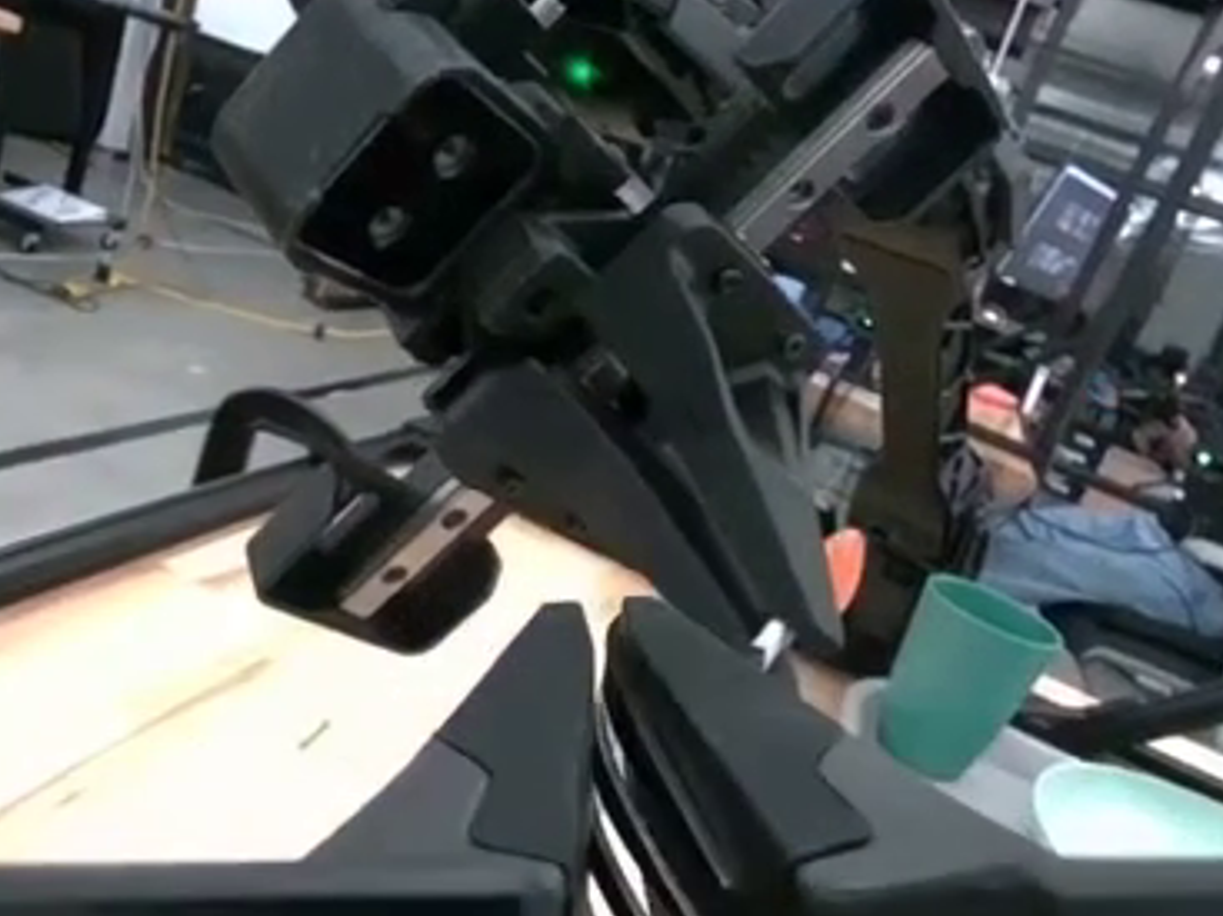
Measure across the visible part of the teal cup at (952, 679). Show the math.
Actual size ≈ 6.9 cm
Opposite edges: (902, 654), (1018, 712)
Apparent size = √((1018 − 902)² + (712 − 654)²) = 130 px
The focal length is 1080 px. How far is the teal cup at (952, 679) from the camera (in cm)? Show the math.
Distance = focal length × actual size / apparent size = 1080 × 6.9 / 130 = 57.3 cm
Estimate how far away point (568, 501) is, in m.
0.209
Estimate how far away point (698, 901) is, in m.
0.075
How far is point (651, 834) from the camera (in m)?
0.088
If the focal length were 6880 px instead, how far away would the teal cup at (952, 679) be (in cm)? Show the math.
Distance = focal length × actual size / apparent size = 6880 × 6.9 / 130 = 365.2 cm
